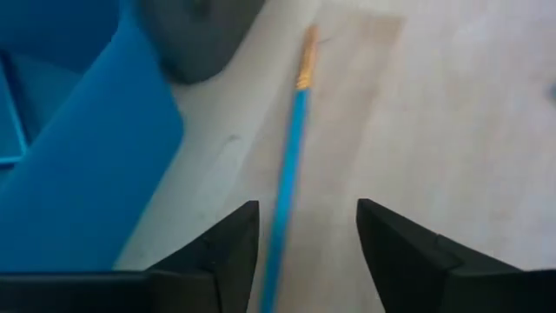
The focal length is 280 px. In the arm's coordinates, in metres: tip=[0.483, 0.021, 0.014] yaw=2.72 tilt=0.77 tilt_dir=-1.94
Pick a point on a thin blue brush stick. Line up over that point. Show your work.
Thin blue brush stick: pixel (292, 155)
Going straight down, the gripper lands at: (305, 216)
Offset right in the picture ≈ -0.005 m
Offset up in the picture ≈ 0.028 m
Picture right, in the arm's axes = (cos(yaw), sin(yaw)) = (cos(2.72), sin(2.72)) = (-0.912, 0.409)
Picture up, in the arm's axes = (-sin(yaw), cos(yaw)) = (-0.409, -0.912)
Move = offset right × picture right + offset up × picture up = -0.005 × (-0.912, 0.409) + 0.028 × (-0.409, -0.912) = (-0.007, -0.028) m
Goal = tip + move = (0.483, 0.021) + (-0.007, -0.028) = (0.476, -0.007) m
Distance to move = √((-0.007)² + (-0.028)²) = 0.029 m
Lined up before the move (within 0.02 m)? 0.029 ≥ 0.02, so no
